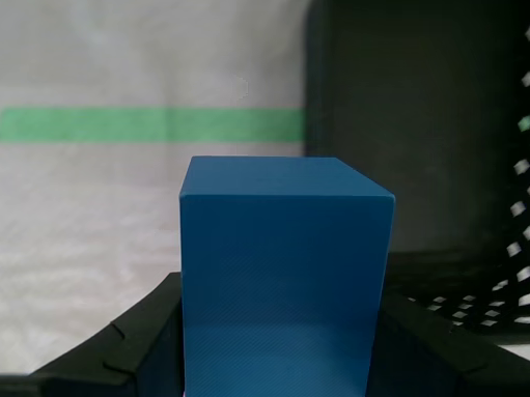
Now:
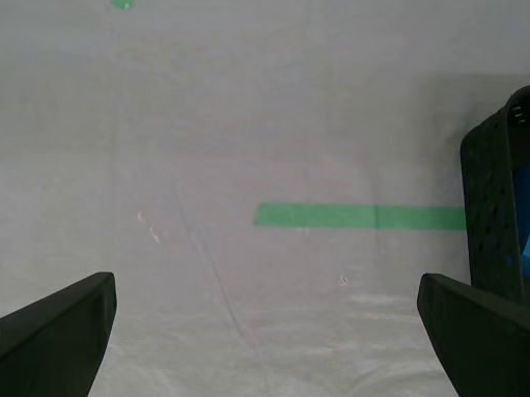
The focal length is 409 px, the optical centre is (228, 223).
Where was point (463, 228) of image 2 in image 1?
[296, 139]
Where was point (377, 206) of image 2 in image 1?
[171, 111]
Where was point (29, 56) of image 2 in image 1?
out of view
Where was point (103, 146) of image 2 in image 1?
out of view
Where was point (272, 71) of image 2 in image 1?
out of view
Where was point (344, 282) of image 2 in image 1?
[124, 216]
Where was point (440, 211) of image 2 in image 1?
[264, 116]
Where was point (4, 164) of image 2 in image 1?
out of view
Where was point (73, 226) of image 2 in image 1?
out of view
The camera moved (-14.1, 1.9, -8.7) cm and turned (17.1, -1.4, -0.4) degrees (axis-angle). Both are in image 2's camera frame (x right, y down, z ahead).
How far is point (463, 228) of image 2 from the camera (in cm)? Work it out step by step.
In image 1: (296, 139)
Lens distortion: small
Without the rotation = (296, 139) rotated by (-17.1, 1.4, 0.4) degrees = (305, 263)
Disparity in x = 305 - 463 = -158 px
Pixels from centre = 305 - 228 = 77 px
Depth = (focal length * move right - pixels from centre * move ahead) / disparity = (409 * (-14.1) - 77 * (-8.7)) / (-158) = (-5766.9 - (-669.9)) / (-158) = -5097 / (-158) = 32.3 cm
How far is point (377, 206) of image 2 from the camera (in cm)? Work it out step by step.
In image 1: (171, 111)
Lens distortion: small
Without the rotation = (171, 111) rotated by (-17.1, 1.4, 0.4) degrees = (183, 236)
Disparity in x = 183 - 377 = -194 px
Pixels from centre = 183 - 228 = -45 px
Depth = (focal length * move right - pixels from centre * move ahead) / disparity = (409 * (-14.1) - (-45) * (-8.7)) / (-194) = (-5766.9 - 391.5) / (-194) = -6158.4 / (-194) = 31.7 cm
